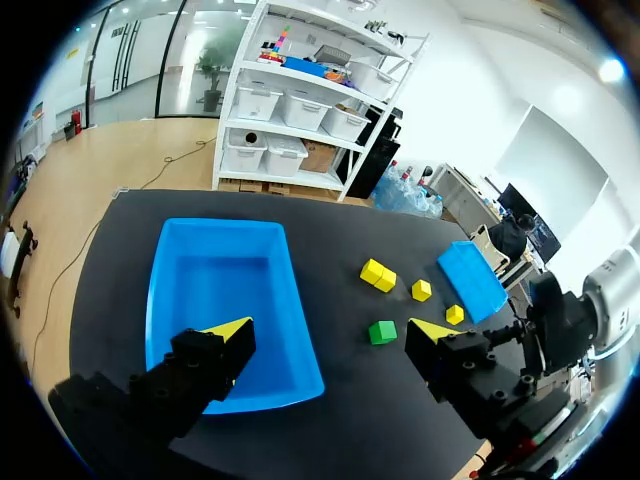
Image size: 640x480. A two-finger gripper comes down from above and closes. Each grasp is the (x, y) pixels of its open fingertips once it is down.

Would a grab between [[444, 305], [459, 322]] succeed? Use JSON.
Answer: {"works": true}

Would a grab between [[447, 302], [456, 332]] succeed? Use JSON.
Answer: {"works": true}

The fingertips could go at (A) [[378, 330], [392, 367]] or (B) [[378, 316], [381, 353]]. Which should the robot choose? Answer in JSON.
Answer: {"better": "B", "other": "finger_hits_object"}

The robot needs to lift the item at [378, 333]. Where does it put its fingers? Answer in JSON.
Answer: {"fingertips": [[361, 341], [396, 328]]}

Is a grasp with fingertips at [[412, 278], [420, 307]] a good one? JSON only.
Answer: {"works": true}

